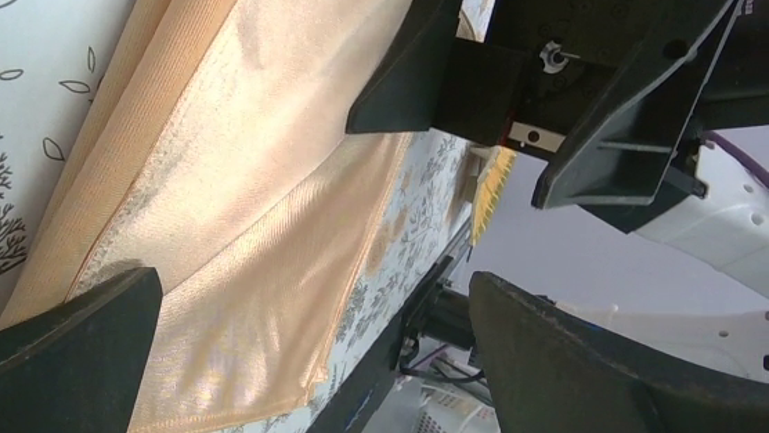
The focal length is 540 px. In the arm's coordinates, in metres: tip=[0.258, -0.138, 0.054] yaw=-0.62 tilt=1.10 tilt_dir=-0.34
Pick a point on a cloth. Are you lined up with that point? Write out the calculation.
Cloth: pixel (220, 177)
Going straight down, the gripper lands at: (193, 238)
Offset right in the picture ≈ 0.016 m
Offset up in the picture ≈ 0.012 m
Picture right, in the arm's axes = (cos(yaw), sin(yaw)) = (cos(-0.62), sin(-0.62)) = (0.814, -0.581)
Picture up, in the arm's axes = (-sin(yaw), cos(yaw)) = (0.581, 0.814)
Move = offset right × picture right + offset up × picture up = 0.016 × (0.814, -0.581) + 0.012 × (0.581, 0.814) = (0.020, 0.000) m
New position = tip + move = (0.258, -0.138) + (0.020, 0.000) = (0.278, -0.138) m
Distance to move = √(0.020² + 0.000²) = 0.02000 m
Lined up (within 0.02 m)? 0.02000 ≥ 0.02, so no
